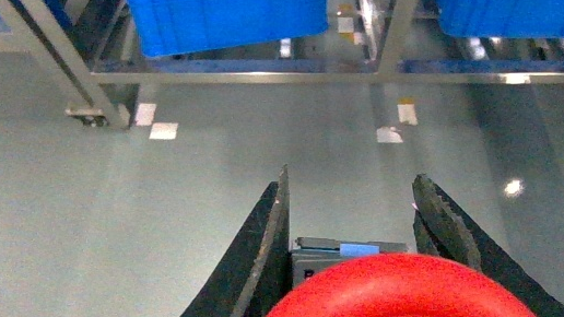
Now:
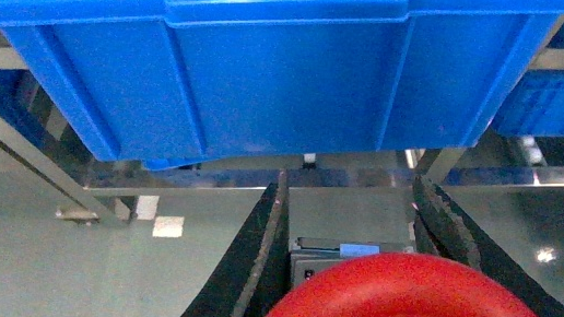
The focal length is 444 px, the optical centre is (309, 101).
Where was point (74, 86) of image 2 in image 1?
out of view
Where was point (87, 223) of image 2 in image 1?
[93, 124]
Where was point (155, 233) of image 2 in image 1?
[153, 135]
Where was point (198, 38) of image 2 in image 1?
out of view
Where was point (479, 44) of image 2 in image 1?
out of view
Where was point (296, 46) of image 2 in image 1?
out of view
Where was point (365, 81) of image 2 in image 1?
out of view
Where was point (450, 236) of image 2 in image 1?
on the gripper
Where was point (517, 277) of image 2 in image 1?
on the gripper
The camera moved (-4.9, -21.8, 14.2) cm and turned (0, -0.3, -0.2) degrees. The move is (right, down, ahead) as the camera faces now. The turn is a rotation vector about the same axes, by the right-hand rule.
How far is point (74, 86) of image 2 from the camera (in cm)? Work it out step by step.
In image 1: out of view, so can't triangulate
Estimated depth ≈ 26.7 cm
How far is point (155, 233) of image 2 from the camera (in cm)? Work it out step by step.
In image 1: (153, 135)
Lens distortion: small
Corrected for the turn = (153, 135) rotated by (0, 0.3, 0.2) degrees = (155, 134)
Parallax in y = 134 − 233 = -99 px
Pixels from centre = 134 − 101 = 33 px
Depth = (focal length × move down − pixels from centre × move ahead) ÷ parallax = (444 × (-21.8) − 33 × 14.2) ÷ (-99) = (-9679.2 − 468.6) ÷ (-99) = -10147.8 ÷ (-99) = 102.5 cm
